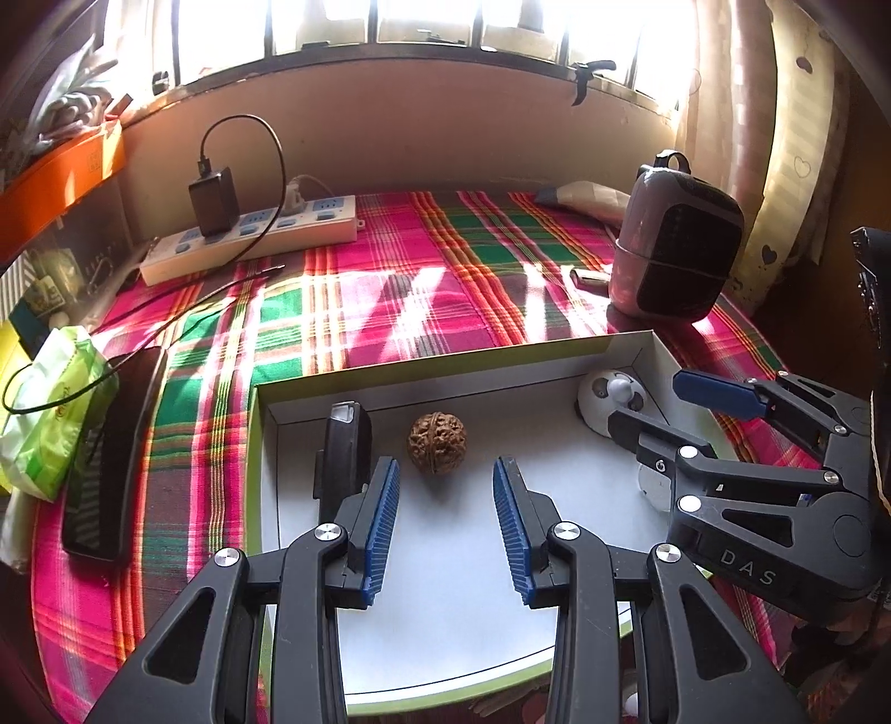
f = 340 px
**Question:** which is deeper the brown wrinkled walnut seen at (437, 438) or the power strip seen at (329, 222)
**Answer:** power strip

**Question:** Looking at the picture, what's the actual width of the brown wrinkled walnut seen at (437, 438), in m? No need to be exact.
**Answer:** 0.03

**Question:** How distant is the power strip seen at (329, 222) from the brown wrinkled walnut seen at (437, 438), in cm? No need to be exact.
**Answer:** 25

